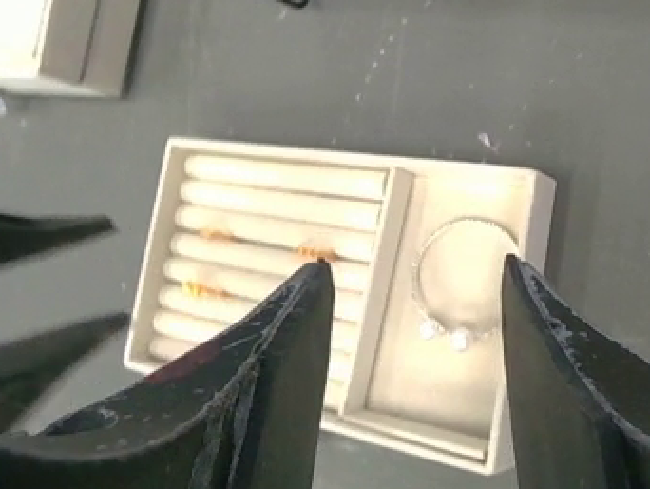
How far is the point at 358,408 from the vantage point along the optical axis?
14.76 inches

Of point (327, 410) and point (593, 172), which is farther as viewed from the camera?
point (327, 410)

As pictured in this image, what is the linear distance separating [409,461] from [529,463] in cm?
27.0

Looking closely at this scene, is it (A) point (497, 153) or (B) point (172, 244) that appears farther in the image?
(B) point (172, 244)

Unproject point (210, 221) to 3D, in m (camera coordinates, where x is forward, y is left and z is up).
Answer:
(0.440, 0.064, 0.014)

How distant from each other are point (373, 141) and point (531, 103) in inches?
3.55

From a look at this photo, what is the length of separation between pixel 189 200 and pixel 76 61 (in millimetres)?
120

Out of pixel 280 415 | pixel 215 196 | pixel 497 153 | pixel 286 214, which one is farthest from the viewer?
pixel 215 196

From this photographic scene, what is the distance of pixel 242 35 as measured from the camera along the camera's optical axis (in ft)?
1.523

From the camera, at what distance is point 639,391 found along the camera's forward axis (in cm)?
8.3

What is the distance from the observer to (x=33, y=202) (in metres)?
0.558

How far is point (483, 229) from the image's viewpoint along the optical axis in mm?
354

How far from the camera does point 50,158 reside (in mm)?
554

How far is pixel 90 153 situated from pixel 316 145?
0.617ft

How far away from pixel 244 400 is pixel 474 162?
0.971 feet

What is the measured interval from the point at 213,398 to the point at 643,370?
52 mm

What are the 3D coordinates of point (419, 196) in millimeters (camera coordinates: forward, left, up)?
(374, -48, 24)

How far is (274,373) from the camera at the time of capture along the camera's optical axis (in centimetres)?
9.5

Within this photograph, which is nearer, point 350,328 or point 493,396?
point 493,396

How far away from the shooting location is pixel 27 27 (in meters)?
0.474

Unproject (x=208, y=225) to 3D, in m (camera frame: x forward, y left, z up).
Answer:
(0.440, 0.066, 0.012)

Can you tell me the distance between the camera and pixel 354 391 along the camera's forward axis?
37.2 centimetres

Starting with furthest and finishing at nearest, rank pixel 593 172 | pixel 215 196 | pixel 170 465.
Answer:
pixel 215 196
pixel 593 172
pixel 170 465
